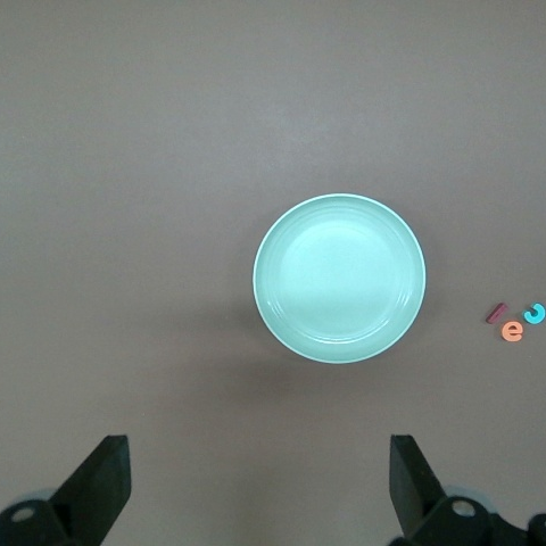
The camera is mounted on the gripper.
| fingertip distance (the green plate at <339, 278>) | 37.0 cm |
